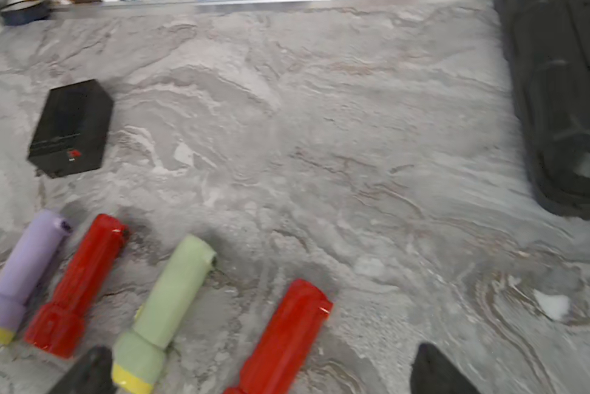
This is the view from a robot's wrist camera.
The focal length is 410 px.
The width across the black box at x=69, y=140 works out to 80 mm.
